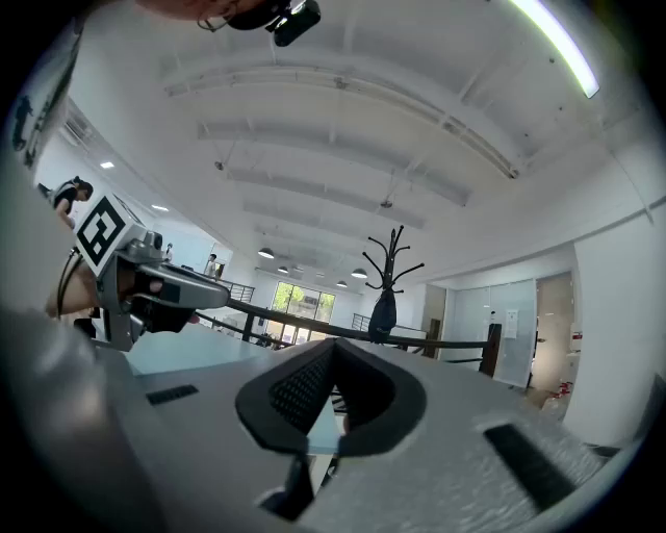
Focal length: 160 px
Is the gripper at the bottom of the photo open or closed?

The gripper looks open, with a gap between its two dark fingers.

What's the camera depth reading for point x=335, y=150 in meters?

The camera is 2.4 m from point x=335, y=150.

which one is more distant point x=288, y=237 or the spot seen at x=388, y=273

Farther: point x=288, y=237

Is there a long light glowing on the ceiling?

Yes, at the upper right.

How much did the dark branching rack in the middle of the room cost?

I can't tell what the rack cost from a photo.

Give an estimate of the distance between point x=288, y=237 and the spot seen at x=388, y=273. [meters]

Looks like 5.5 m.

